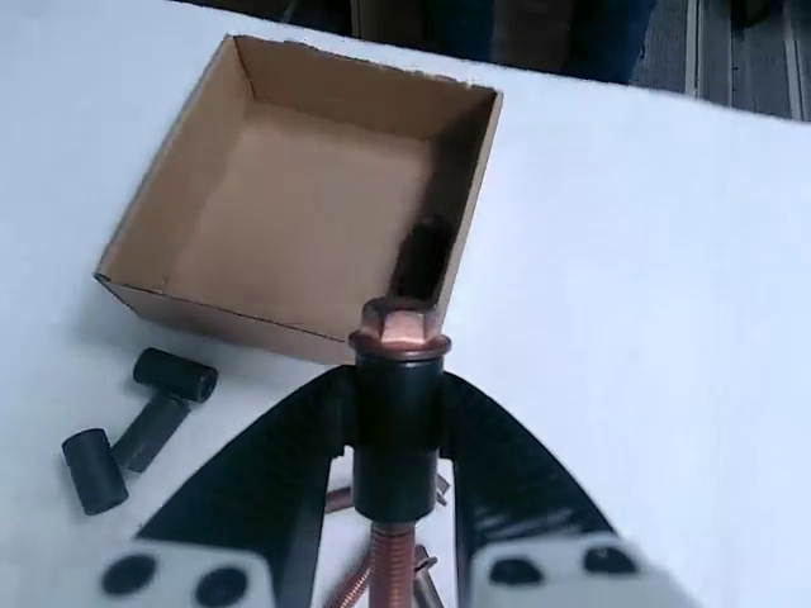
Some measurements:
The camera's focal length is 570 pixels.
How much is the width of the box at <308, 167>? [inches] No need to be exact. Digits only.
6
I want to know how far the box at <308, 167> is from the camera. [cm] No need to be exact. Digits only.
33
